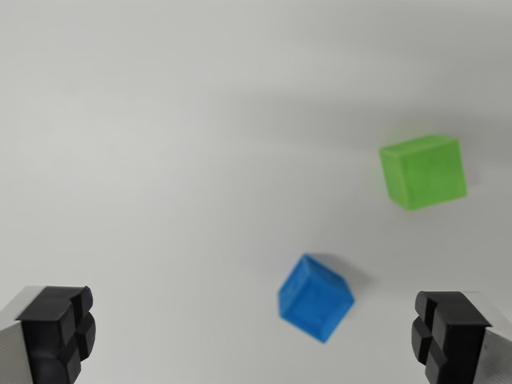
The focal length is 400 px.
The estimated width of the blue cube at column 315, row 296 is 0.07 metres.
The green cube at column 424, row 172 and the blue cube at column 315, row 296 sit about 0.15 metres from each other.
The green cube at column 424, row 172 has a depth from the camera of 0.37 metres.
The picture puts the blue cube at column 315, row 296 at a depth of 0.39 metres.
